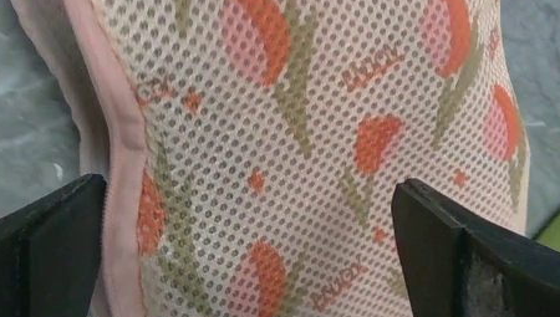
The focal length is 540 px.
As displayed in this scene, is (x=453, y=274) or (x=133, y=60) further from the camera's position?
(x=133, y=60)

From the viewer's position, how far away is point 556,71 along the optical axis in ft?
0.975

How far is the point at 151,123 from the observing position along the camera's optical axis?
5.32 inches

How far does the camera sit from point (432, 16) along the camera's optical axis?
17.1 centimetres

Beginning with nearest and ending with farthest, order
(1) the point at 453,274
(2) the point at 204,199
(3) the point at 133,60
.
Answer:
(1) the point at 453,274 < (3) the point at 133,60 < (2) the point at 204,199

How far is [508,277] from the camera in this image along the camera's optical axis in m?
0.080

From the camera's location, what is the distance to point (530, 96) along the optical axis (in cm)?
29.2

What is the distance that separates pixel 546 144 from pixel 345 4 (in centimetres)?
20.6

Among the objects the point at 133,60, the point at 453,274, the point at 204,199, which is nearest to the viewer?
the point at 453,274

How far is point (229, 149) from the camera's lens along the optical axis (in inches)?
5.83

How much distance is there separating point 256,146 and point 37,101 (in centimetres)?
7.7

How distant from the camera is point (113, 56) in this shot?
0.126m

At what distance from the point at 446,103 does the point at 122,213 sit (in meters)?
0.109

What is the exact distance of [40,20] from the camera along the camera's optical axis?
144 mm

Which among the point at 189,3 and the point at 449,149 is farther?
the point at 449,149

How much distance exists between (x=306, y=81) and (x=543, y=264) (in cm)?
8.7

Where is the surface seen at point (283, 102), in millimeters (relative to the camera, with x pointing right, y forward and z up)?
(1, 154, 16)

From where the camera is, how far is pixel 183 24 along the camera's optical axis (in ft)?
0.430

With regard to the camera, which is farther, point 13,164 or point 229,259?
point 13,164

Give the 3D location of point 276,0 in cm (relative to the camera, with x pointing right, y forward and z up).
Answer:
(-0.1, 14.7, 4.4)

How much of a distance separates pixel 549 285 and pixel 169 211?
95 millimetres

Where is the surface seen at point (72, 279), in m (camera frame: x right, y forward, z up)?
(-0.048, 0.125, -0.028)

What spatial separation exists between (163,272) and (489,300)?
0.281 ft
